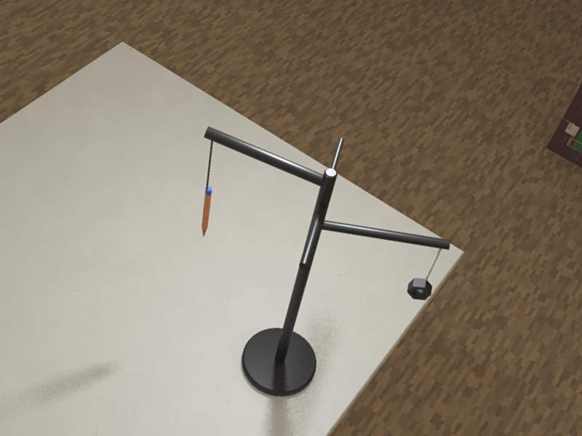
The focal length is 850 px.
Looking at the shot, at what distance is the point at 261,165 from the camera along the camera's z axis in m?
1.52

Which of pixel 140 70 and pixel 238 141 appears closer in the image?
pixel 238 141

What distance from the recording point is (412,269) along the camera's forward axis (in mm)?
1419

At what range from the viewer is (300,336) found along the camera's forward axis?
4.234ft

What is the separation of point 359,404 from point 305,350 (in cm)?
92.8

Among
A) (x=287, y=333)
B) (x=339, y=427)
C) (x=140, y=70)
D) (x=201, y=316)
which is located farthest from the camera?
(x=339, y=427)

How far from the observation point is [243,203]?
4.774 feet

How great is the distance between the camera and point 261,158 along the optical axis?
0.94 m

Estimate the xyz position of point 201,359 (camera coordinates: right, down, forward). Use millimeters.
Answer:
(-132, 209, 1256)

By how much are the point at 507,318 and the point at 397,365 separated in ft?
1.23

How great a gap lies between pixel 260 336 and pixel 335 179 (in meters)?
0.41

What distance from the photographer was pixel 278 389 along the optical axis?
122.8 centimetres

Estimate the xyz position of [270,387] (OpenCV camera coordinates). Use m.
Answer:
(-0.029, 0.245, 1.228)

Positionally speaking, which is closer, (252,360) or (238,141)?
(238,141)

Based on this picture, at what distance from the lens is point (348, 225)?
3.283 ft

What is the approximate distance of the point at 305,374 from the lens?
124.9 centimetres

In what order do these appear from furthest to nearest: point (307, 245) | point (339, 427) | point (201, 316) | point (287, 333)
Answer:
point (339, 427) > point (201, 316) > point (287, 333) > point (307, 245)

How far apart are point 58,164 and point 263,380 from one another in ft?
1.74

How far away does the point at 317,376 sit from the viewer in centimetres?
126.6

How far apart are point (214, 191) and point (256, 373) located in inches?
14.23

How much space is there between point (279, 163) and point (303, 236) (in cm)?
49.6

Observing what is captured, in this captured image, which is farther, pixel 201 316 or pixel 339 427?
pixel 339 427

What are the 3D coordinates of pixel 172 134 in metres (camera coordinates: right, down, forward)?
(-0.213, -0.151, 1.534)
